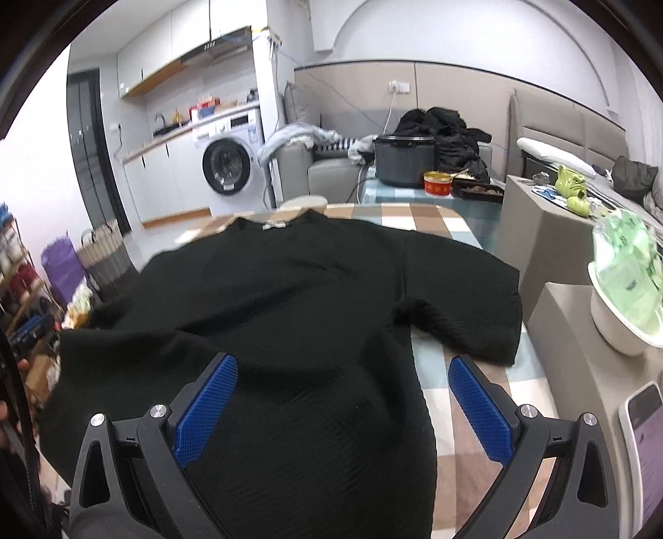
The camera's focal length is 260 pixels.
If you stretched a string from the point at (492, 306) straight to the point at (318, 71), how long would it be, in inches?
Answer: 105.8 in
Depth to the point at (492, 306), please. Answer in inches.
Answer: 11.3 in
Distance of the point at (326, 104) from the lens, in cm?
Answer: 205.1 cm
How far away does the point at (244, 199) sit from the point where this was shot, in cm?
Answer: 204.6 cm
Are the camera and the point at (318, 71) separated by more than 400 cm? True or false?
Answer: false
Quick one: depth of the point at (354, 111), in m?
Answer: 2.068 m
